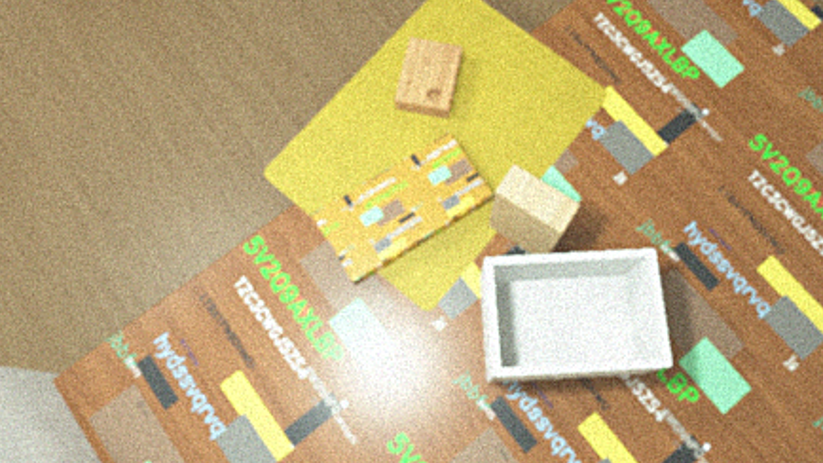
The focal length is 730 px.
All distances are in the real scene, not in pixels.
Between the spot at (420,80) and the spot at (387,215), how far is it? 17 centimetres
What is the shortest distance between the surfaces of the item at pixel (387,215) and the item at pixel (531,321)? 7 centimetres
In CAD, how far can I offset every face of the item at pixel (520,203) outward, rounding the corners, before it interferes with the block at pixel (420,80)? 13 centimetres
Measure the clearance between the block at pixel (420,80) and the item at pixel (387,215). 3 centimetres
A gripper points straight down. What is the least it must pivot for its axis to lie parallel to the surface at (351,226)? 90°
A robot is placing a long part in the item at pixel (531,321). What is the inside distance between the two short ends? 16 centimetres
